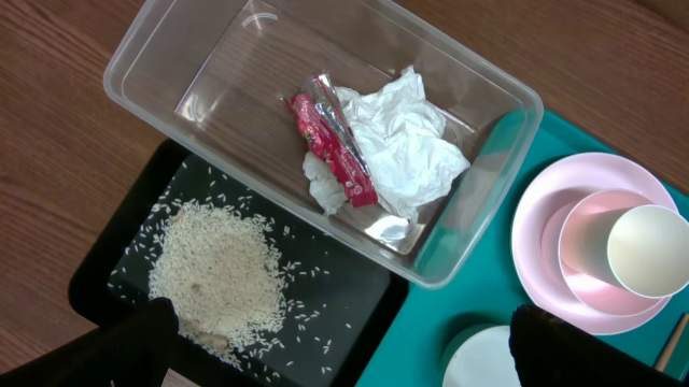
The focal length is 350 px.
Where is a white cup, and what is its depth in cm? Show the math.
Position in the image: (628, 242)
Edge pixels: (624, 209), (624, 288)
Size in pixels = 288 - 209 = 79 px
True size ≈ 6.5 cm
Depth = focal length · true size / size in pixels = 350 · 6.5 / 79 = 28.8 cm
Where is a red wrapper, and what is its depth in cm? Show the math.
Position in the image: (314, 105)
Edge pixels: (306, 85), (357, 207)
Size in pixels = √((357 - 306)² + (207 - 85)²) = 132 px
True size ≈ 12.3 cm
Depth = focal length · true size / size in pixels = 350 · 12.3 / 132 = 32.6 cm
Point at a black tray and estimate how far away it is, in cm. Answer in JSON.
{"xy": [362, 291], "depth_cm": 36.4}
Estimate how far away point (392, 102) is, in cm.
33.9
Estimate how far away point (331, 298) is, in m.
0.361
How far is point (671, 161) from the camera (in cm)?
39.5
